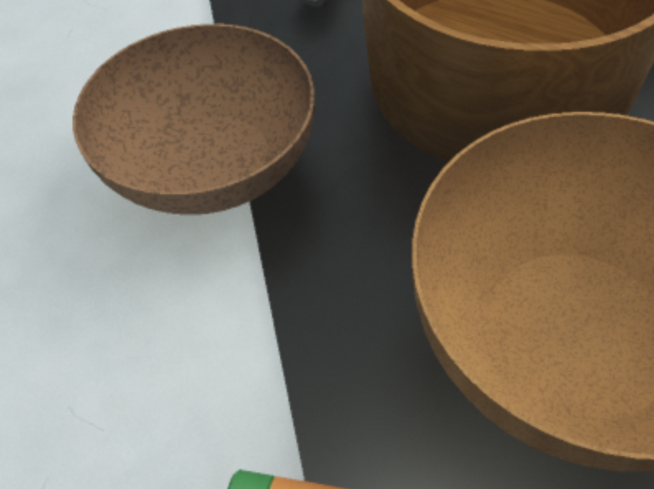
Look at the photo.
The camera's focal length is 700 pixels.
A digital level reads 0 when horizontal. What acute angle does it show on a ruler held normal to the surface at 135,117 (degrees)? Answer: 45°
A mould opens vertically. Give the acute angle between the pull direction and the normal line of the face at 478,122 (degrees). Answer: 87°
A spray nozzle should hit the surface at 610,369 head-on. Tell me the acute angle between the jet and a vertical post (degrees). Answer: 0°
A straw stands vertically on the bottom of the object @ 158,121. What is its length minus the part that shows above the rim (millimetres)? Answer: 29mm
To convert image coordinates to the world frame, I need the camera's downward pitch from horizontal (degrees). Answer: 55°
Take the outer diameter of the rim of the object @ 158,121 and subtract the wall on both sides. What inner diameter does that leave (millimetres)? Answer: 81mm
